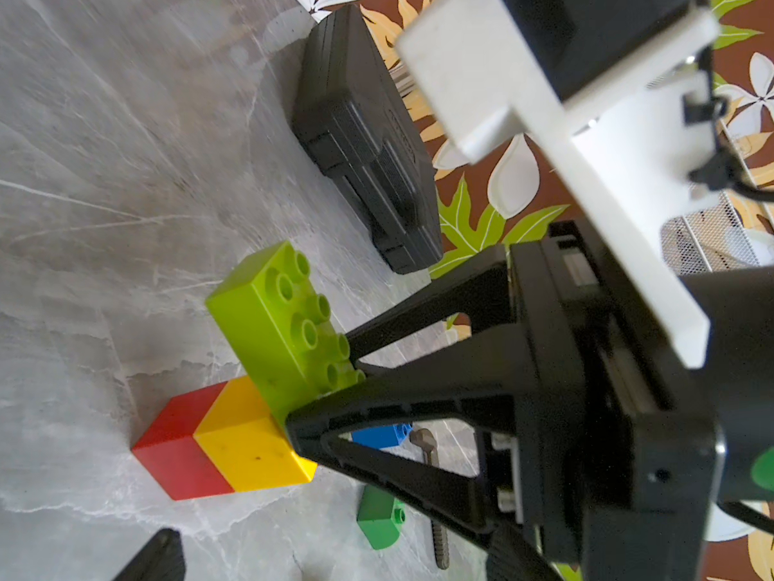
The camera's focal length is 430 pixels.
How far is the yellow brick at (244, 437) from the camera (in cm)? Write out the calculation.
True span: about 4.1 cm
Edge pixels: (216, 400), (282, 486)
Span in pixels = sqrt((282 - 216)^2 + (486 - 400)^2) = 108 px
Depth = focal length * true span / span in pixels = 430 * 4.1 / 108 = 16.3 cm
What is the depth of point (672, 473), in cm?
7.8
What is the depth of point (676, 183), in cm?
9.8
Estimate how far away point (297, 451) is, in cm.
14.3
